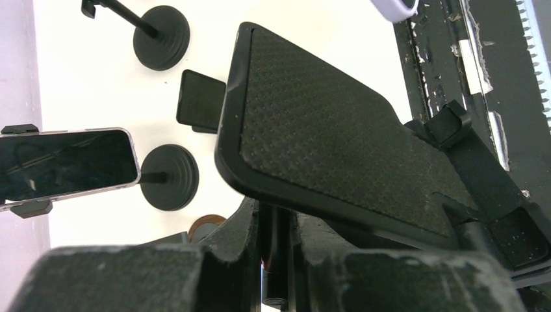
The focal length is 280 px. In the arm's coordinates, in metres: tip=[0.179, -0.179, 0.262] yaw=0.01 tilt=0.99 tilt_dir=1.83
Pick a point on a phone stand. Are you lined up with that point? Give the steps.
Phone stand: at (169, 181)
Where the gripper would land if lowered straight down: (343, 180)
Gap right in the image ≈ -0.278 m
Gap up in the image ≈ -0.001 m
Image right, in the arm's axes = (cos(yaw), sin(yaw)) = (cos(0.01), sin(0.01)) = (1.000, 0.010)
Image up, in the arm's axes = (-sin(yaw), cos(yaw)) = (-0.010, 1.000)
Move = gap right · image right + gap up · image up = -0.278 · (1.000, 0.010) + (-0.001) · (-0.010, 1.000) = (-0.278, -0.004) m
Target = tip + move = (0.179, -0.179) + (-0.278, -0.004) = (-0.099, -0.183) m
Length of the move = √((-0.278)² + (-0.004)²) = 0.278 m
Lined up (within 0.02 m)? 0.278 ≥ 0.02, so no
